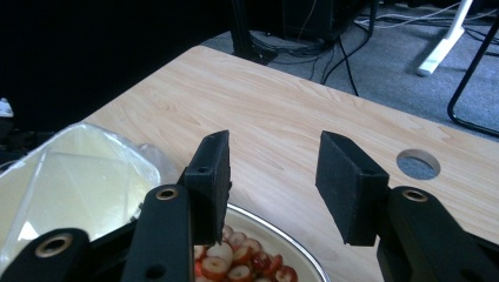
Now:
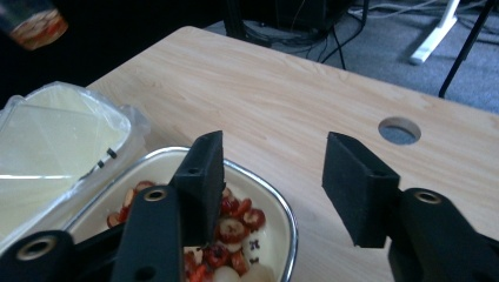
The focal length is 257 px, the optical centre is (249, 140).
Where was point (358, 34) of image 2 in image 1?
[364, 45]
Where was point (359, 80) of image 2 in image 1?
[375, 108]
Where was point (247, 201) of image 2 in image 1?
[278, 258]
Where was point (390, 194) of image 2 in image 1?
on the gripper
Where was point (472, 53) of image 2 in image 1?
[481, 65]
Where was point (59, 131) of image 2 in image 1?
[88, 178]
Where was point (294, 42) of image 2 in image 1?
[301, 53]
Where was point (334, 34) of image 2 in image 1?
[341, 44]
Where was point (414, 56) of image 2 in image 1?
[422, 68]
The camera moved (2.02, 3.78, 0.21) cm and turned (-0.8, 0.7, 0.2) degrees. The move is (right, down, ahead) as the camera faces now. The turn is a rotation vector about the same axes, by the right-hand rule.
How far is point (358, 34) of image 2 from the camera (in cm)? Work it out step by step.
Same point in image 1: (364, 45)
Lens distortion: small
With the camera's turn undone = (364, 45) rotated by (0.8, -0.7, -0.2) degrees = (361, 41)
Shift in y = 41 - 34 = 7 px, too small to triangulate
Depth ≈ 160.1 cm
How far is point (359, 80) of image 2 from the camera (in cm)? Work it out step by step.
Same point in image 1: (375, 108)
Lens distortion: small
With the camera's turn undone = (375, 108) rotated by (0.8, -0.7, -0.2) degrees = (371, 104)
Shift in y = 104 - 80 = 24 px
Pixels from centre = 104 - 140 = -36 px
Depth = (focal length * move down - pixels from centre * move ahead) / shift = (257 * 3.78 - (-36) * 0.21) / 24 = (971.46 - (-7.56)) / 24 = 979.02 / 24 = 40.8 cm
